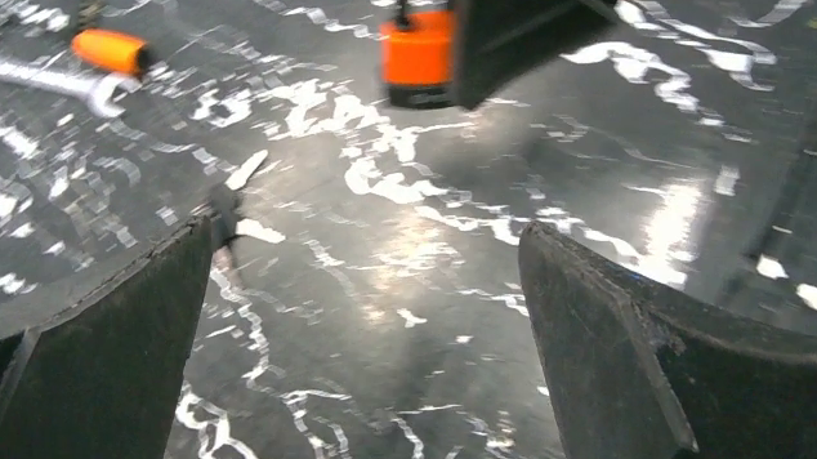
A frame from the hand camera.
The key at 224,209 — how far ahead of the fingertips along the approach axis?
14.5 cm from the fingertips.

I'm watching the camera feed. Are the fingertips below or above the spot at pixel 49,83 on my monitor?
The fingertips appear below the spot at pixel 49,83 in the picture.

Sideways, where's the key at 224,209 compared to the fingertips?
Around 10.1 cm to the left.

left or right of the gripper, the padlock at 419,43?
Right for the padlock at 419,43.

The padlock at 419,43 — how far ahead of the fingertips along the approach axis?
10.8 cm from the fingertips.

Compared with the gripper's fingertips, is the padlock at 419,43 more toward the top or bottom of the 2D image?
The padlock at 419,43 is closer to the top edge than the gripper's fingertips.

